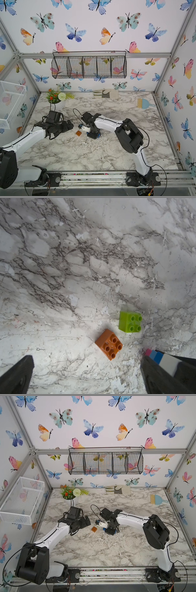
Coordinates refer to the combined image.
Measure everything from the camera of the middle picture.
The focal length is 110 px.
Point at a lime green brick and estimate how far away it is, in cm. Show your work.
Position in the image: (130, 322)
Edges: (119, 321), (140, 323)
Size in pixels = sqrt((140 - 119)^2 + (323 - 321)^2) = 21 px
True size: about 3.7 cm
Distance from the camera = focal length * true size / size in pixels = 110 * 3.7 / 21 = 19.4 cm
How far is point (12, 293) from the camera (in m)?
0.139
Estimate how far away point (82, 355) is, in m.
0.180
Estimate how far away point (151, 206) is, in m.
0.215
